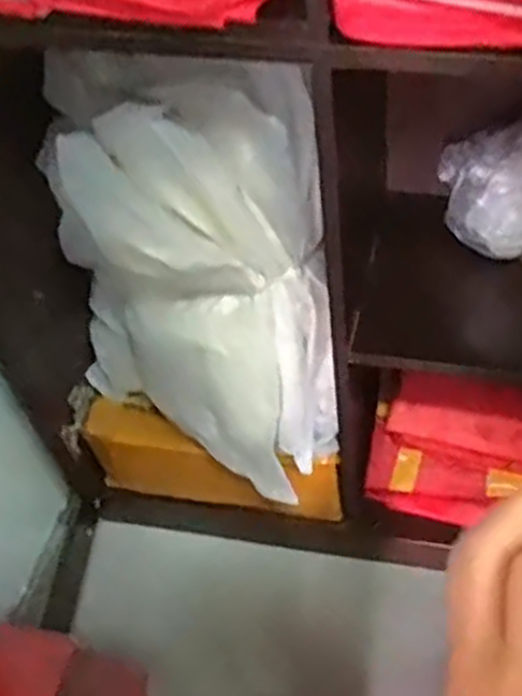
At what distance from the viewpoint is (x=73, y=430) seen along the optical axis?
1.178 meters

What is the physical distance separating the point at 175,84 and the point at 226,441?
1.339 feet

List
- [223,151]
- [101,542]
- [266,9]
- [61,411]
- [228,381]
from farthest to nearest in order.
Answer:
[101,542] → [61,411] → [228,381] → [223,151] → [266,9]

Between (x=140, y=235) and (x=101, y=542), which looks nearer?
(x=140, y=235)

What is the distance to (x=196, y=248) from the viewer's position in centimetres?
92.9

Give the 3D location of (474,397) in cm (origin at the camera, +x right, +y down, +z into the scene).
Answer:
(29.2, 7.1, 110.9)

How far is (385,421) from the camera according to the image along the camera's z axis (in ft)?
3.736

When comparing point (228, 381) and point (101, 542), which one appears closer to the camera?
point (228, 381)

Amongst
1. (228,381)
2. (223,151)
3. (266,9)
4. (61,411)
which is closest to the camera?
(266,9)

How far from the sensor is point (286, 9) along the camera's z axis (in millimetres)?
681

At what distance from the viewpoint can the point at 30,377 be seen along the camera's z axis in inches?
42.69

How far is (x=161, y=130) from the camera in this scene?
0.847 metres

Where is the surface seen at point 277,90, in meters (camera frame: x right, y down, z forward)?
(0.019, -0.228, 0.819)

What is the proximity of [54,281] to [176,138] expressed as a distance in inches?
14.16

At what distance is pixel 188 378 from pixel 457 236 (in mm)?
383

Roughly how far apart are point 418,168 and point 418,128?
0.049m

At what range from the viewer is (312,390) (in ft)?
3.416

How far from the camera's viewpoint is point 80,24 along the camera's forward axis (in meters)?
0.737

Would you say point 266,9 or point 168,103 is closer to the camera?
point 266,9

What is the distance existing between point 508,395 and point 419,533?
24.5cm

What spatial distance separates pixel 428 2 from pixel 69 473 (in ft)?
2.632

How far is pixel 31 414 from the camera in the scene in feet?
3.616

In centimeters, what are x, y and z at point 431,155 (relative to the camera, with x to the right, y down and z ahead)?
(21.6, -23.2, 107.7)
